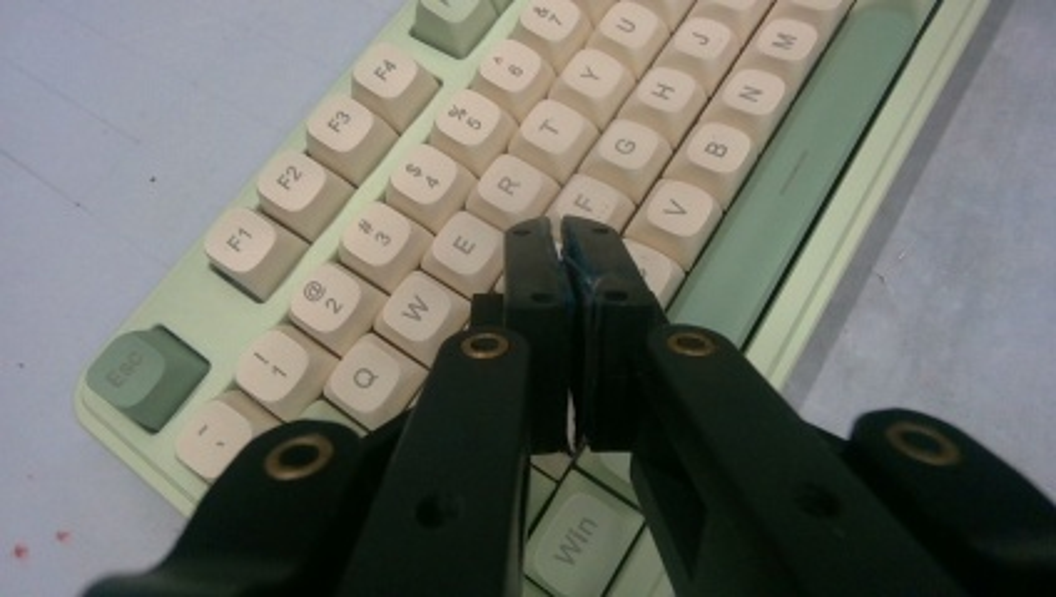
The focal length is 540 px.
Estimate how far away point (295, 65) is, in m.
0.201
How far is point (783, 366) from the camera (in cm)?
11.9
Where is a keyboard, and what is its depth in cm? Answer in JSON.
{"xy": [499, 187], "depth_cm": 13.2}
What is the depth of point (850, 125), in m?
0.128
